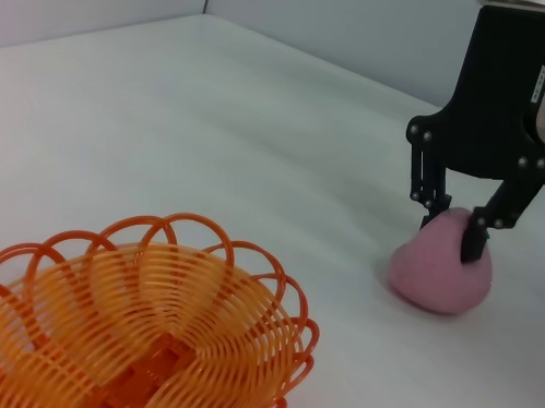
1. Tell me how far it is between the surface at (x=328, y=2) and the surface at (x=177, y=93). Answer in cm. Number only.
31.6
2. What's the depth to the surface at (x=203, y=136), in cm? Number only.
51.9
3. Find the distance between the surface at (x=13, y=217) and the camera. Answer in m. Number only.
0.354
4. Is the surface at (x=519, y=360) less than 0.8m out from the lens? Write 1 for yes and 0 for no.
1
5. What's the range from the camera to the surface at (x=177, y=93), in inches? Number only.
22.9
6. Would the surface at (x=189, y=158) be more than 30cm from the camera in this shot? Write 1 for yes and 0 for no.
1
